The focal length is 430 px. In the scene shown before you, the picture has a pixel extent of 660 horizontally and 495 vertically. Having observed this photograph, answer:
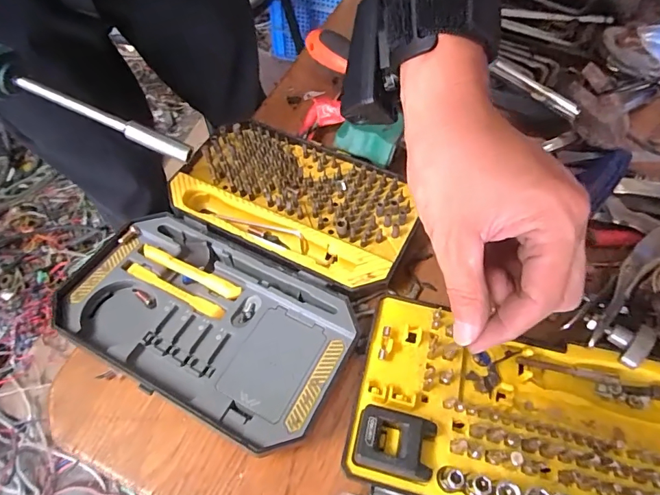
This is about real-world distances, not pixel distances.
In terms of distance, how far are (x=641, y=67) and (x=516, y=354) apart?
1.026 ft

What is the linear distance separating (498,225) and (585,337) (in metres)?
0.117

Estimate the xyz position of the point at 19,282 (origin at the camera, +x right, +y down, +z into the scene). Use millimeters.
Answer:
(-825, 94, 1128)

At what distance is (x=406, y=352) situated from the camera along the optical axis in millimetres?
263

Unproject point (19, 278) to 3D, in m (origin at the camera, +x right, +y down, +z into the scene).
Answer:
(-0.829, 0.081, 1.134)

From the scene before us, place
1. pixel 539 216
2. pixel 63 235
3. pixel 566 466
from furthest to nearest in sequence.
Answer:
pixel 63 235 → pixel 566 466 → pixel 539 216

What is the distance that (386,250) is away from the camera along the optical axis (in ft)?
1.016

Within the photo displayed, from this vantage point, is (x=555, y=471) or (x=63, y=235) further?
(x=63, y=235)

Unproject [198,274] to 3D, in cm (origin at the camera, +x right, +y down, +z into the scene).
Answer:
(-9.0, 1.9, 29.4)

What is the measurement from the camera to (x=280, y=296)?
286 millimetres

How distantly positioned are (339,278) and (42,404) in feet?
3.242

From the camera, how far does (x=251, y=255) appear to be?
30.0 centimetres

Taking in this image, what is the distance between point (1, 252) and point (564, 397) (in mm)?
1375

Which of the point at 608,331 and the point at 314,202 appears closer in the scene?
the point at 608,331

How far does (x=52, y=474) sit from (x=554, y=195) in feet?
3.604

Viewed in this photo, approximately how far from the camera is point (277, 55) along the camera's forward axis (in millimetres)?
1492

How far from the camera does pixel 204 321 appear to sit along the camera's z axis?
276 mm

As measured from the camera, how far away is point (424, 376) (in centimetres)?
25.6

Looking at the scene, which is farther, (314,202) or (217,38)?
(217,38)

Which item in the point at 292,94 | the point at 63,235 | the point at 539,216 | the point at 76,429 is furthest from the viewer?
the point at 63,235

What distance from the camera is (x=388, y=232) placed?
31.0 cm

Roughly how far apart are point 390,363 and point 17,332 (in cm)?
114.7

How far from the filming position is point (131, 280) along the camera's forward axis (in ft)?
0.973
